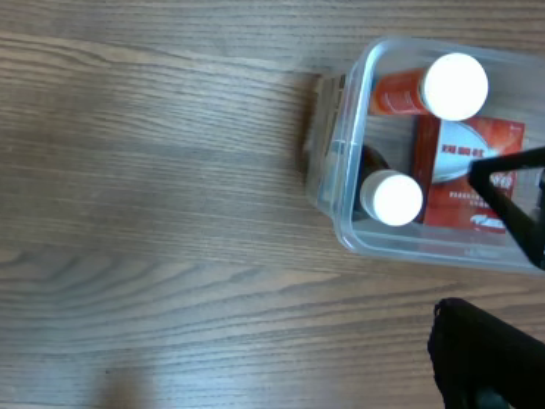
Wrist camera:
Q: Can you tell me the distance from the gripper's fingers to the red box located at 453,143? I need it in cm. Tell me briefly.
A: 32.1 cm away.
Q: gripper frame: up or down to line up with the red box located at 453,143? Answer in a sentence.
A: It's down in the gripper's frame.
